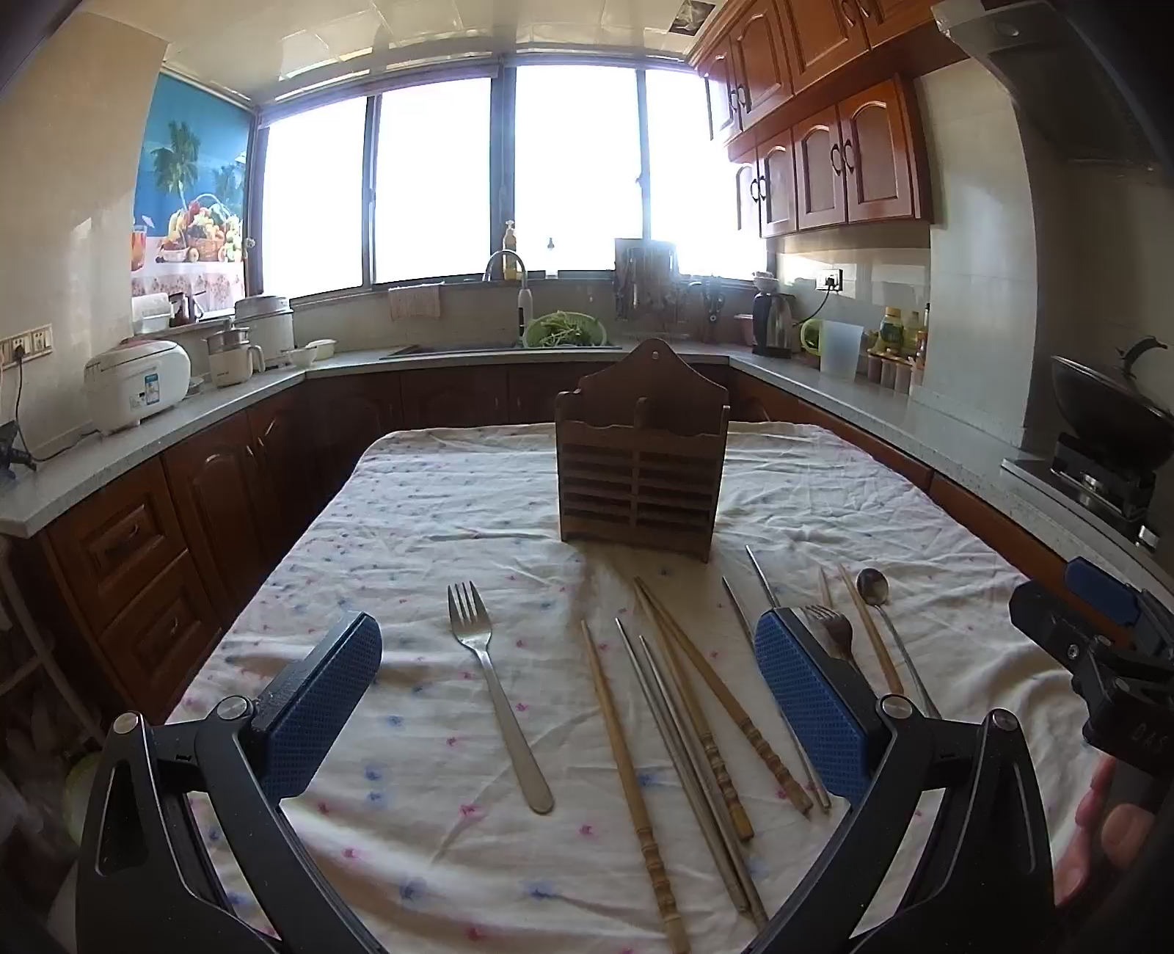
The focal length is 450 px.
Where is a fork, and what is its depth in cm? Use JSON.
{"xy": [495, 685], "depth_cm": 26.4}
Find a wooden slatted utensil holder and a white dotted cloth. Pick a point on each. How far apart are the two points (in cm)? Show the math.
Wooden slatted utensil holder: pixel (638, 468), depth ≈ 38.8 cm
White dotted cloth: pixel (442, 528), depth ≈ 45.4 cm
Difference across the image ≈ 19.9 cm
Depth difference = 45.4 − 38.8 = 6.6 cm
Distance = √(difference across the image² + depth difference²) = √(19.9² + 6.6²) = 21.0 cm
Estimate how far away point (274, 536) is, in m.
1.185
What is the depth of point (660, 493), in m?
0.390
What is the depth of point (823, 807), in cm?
16.3
